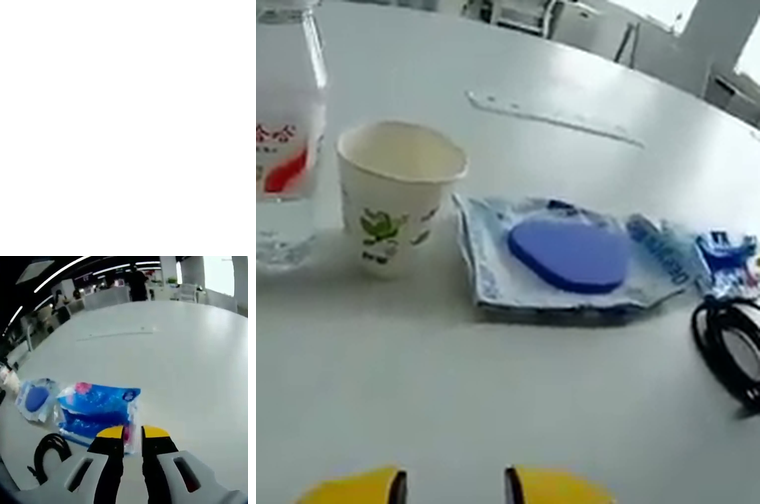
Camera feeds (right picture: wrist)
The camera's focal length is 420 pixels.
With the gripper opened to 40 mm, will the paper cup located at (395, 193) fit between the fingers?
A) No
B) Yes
A
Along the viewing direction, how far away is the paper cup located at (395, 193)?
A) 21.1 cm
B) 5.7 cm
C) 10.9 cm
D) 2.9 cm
A
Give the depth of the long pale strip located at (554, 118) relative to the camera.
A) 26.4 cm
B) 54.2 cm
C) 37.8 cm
B
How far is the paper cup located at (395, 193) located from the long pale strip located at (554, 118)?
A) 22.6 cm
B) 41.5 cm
B
